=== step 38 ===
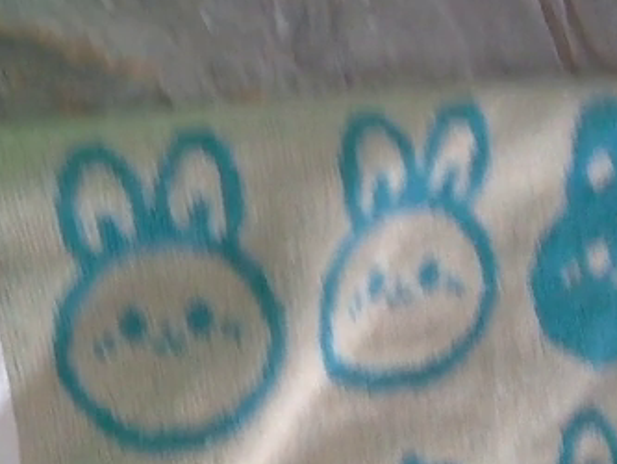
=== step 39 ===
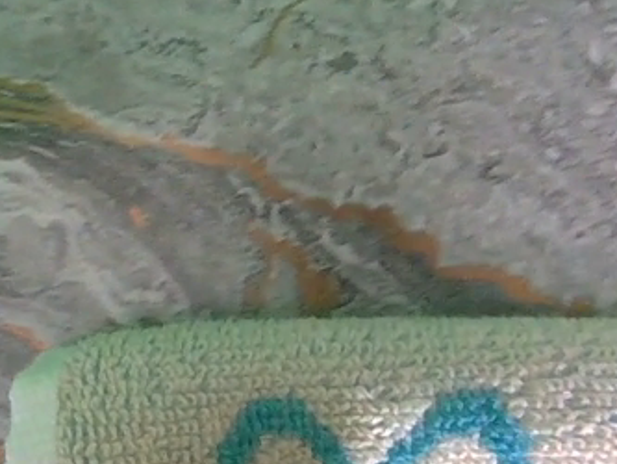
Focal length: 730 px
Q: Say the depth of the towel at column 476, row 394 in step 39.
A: Estimated at 8.7 centimeters.
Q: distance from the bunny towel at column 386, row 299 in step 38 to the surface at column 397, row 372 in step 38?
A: The distance is about 1.8 centimeters.
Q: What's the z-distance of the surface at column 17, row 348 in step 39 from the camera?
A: About 9.3 centimeters.
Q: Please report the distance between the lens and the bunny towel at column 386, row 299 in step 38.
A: It's about 17.7 centimeters away.
